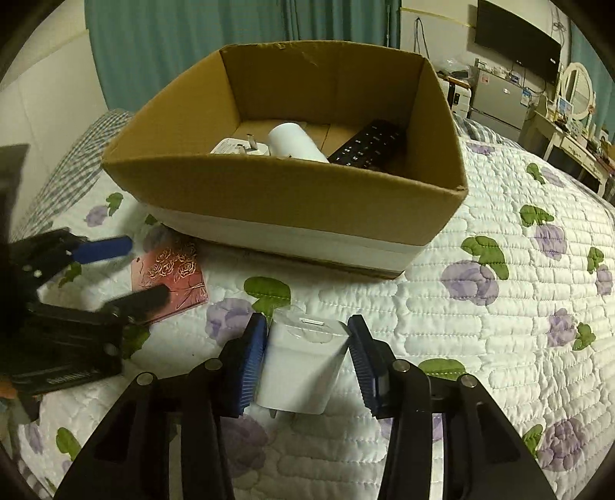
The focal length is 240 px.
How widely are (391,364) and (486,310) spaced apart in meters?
0.116

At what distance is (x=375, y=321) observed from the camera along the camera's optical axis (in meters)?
0.150

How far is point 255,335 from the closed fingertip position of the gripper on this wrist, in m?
0.040

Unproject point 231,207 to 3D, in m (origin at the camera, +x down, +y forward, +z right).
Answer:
(-0.027, 0.119, -0.040)

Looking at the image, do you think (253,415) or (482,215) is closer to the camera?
(253,415)

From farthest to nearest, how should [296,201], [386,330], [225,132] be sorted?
[225,132] > [386,330] > [296,201]

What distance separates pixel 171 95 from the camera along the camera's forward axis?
14.6cm

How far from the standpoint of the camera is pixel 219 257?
0.186 metres

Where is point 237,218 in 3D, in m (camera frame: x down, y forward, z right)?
(-0.022, 0.129, -0.039)

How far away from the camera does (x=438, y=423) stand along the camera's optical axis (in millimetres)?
99

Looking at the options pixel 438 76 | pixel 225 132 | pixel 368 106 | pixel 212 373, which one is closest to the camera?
pixel 212 373

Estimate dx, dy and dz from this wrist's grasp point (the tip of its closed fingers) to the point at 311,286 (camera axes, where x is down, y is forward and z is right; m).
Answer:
(-0.016, 0.039, 0.002)

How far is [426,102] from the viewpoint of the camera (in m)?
0.142

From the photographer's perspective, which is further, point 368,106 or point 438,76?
point 438,76

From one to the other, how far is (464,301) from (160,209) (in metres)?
0.226

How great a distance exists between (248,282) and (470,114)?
1643 mm

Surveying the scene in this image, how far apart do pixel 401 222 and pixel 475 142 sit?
26.3cm

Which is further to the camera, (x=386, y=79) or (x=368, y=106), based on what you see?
(x=368, y=106)

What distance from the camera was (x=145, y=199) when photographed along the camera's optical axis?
0.133 m

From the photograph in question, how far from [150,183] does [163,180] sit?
1.5 cm

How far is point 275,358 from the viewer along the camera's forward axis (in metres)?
0.105

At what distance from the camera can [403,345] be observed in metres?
0.137

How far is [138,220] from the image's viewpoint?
0.210 meters

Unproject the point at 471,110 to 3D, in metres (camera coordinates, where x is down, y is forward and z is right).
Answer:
(-0.920, 0.988, 1.028)

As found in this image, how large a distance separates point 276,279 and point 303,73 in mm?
211

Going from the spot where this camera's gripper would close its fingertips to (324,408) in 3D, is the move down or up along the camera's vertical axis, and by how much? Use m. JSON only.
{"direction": "down", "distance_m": 0.045}

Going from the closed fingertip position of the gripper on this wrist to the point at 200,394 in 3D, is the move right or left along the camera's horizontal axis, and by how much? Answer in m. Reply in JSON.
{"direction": "left", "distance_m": 0.033}
